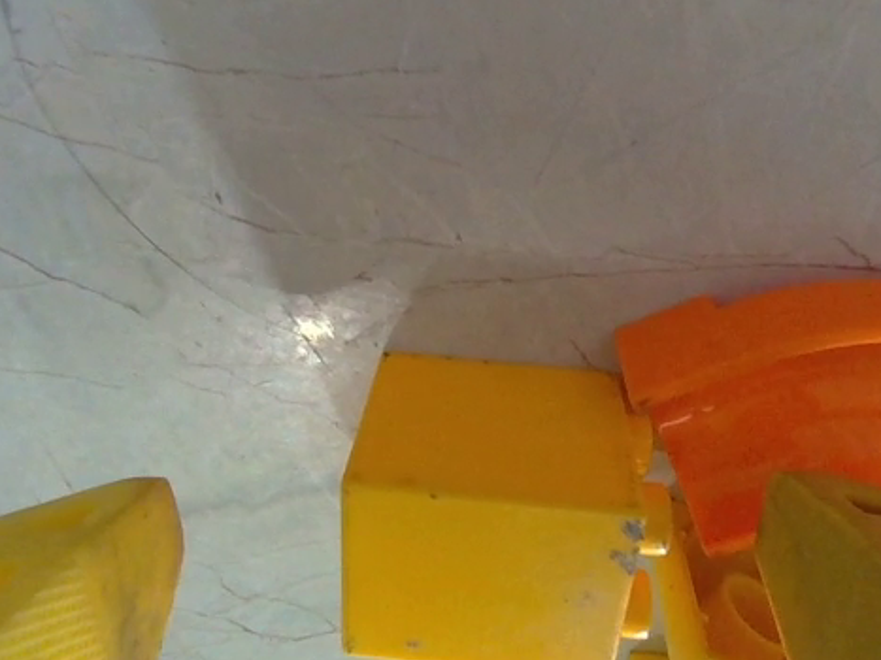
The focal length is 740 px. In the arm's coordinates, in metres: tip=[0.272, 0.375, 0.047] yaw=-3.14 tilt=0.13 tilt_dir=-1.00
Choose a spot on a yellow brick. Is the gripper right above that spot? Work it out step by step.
Yellow brick: at (493, 538)
Spot straight below the gripper: (467, 511)
Error right in the picture ≈ 0.003 m
Error up in the picture ≈ -0.004 m
Picture right, in the arm's axes = (cos(yaw), sin(yaw)) = (cos(-3.14), sin(-3.14)) = (-1.000, -0.002)
Picture up, in the arm's axes = (-sin(yaw), cos(yaw)) = (0.002, -1.000)
Move = error right × picture right + error up × picture up = 0.003 × (-1.000, -0.002) + (-0.004) × (0.002, -1.000) = (-0.003, 0.004) m
New position = tip + move = (0.272, 0.375) + (-0.003, 0.004) = (0.269, 0.379) m
Distance to move = √((-0.003)² + 0.004²) = 0.005 m
Lined up (within 0.02 m)? 0.005 < 0.02, so yes
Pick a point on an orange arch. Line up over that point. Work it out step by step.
Orange arch: at (844, 387)
Spot straight below the gripper: (467, 511)
Error right in the picture ≈ 0.051 m
Error up in the picture ≈ 0.010 m
Picture right, in the arm's axes = (cos(yaw), sin(yaw)) = (cos(-3.14), sin(-3.14)) = (-1.000, -0.002)
Picture up, in the arm's axes = (-sin(yaw), cos(yaw)) = (0.002, -1.000)
Move = error right × picture right + error up × picture up = 0.051 × (-1.000, -0.002) + 0.010 × (0.002, -1.000) = (-0.051, -0.010) m
New position = tip + move = (0.272, 0.375) + (-0.051, -0.010) = (0.221, 0.365) m
Distance to move = √((-0.051)² + (-0.010)²) = 0.052 m
Lined up to begin with (within 0.02 m)? 0.052 ≥ 0.02, so no
